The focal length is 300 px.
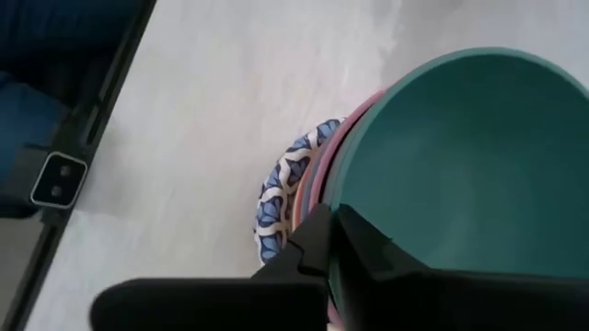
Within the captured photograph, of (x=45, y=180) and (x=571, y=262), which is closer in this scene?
(x=571, y=262)

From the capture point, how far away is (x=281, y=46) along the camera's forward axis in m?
0.335

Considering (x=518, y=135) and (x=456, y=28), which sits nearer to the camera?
(x=518, y=135)

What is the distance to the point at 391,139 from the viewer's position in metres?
0.137

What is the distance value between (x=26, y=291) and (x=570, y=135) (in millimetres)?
401

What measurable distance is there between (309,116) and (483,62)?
207mm

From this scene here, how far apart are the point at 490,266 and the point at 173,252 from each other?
0.812 feet

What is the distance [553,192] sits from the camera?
0.146 metres

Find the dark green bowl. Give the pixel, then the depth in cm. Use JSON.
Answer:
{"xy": [460, 157], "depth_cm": 15.2}

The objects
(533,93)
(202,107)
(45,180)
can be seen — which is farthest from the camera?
(202,107)

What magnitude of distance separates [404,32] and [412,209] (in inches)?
10.95

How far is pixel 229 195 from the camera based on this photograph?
0.290 meters

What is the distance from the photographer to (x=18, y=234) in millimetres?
267

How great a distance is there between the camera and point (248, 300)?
3.4 cm

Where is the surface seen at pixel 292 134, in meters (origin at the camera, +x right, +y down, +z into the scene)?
(-0.004, -0.034, 0.309)

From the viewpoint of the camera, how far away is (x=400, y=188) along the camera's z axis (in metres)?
0.148

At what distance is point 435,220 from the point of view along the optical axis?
0.510ft

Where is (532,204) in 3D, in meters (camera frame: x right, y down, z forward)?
(0.121, 0.019, 0.150)
